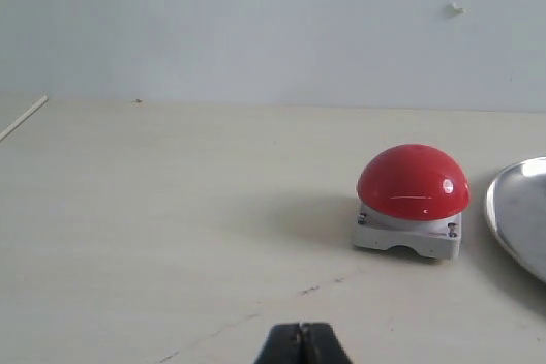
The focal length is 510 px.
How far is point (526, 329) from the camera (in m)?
0.349
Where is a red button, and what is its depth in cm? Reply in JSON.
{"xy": [413, 181], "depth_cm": 34.8}
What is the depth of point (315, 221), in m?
0.453
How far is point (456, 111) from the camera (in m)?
0.661
